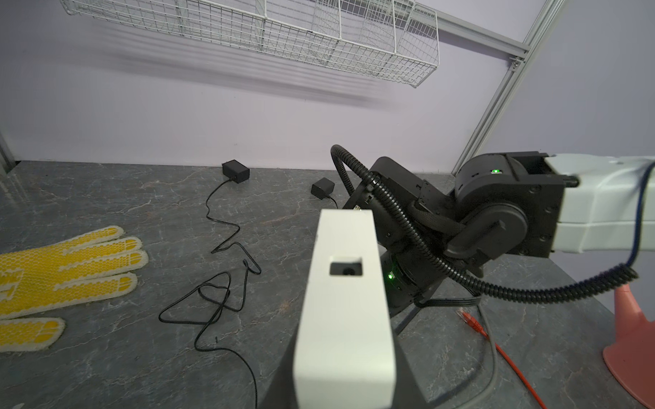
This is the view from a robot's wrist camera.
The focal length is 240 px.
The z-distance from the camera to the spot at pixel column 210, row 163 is 599 mm.
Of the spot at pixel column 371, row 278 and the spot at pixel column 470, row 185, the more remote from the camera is the spot at pixel column 470, row 185.
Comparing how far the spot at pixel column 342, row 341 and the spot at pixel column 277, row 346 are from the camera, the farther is the spot at pixel column 277, row 346.
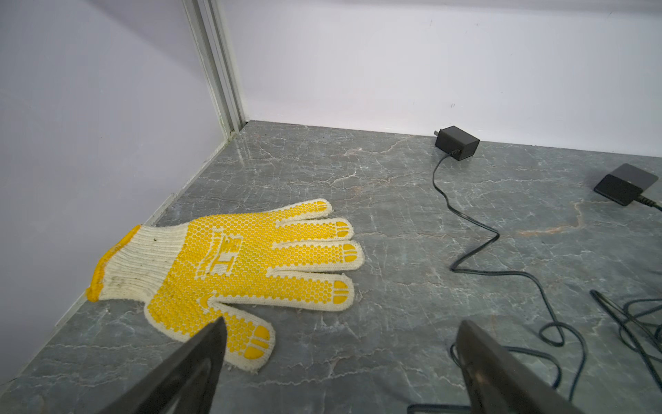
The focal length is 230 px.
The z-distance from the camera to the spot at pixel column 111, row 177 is 265 mm.
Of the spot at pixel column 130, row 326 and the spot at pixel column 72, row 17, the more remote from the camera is the spot at pixel column 72, row 17.
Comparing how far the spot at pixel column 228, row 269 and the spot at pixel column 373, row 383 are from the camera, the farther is the spot at pixel column 228, row 269.
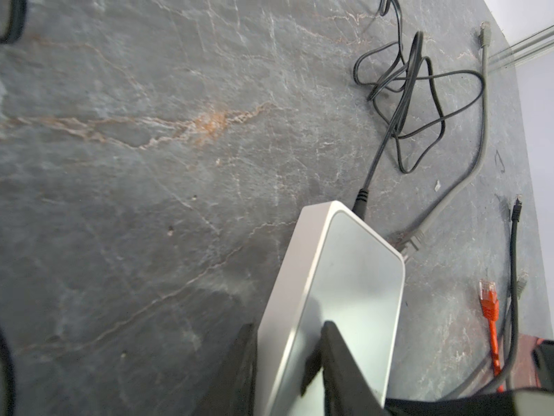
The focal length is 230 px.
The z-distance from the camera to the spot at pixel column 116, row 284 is 80 mm.
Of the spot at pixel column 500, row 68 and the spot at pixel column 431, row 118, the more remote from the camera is the spot at pixel column 500, row 68.
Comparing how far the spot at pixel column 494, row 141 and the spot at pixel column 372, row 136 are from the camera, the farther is the spot at pixel column 494, row 141.
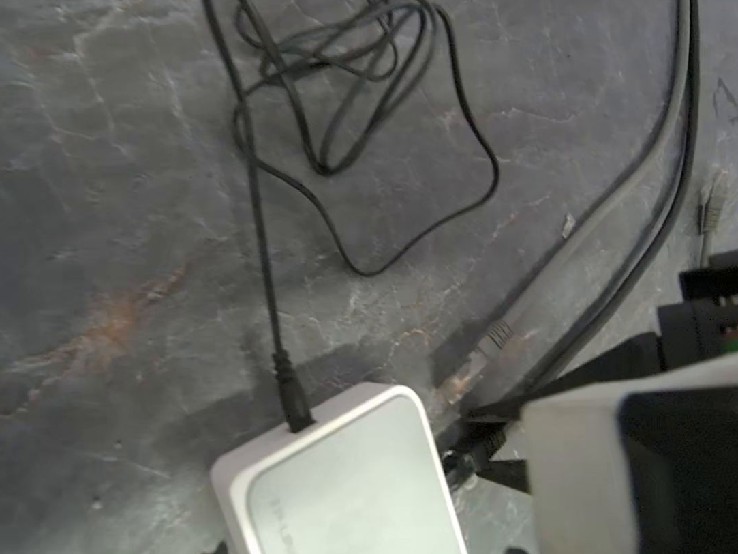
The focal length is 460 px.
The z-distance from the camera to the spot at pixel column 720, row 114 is 373 mm.
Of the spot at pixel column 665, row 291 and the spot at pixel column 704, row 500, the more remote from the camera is the spot at pixel column 665, row 291.
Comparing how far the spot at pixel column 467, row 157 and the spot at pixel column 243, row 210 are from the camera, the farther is the spot at pixel column 467, row 157.
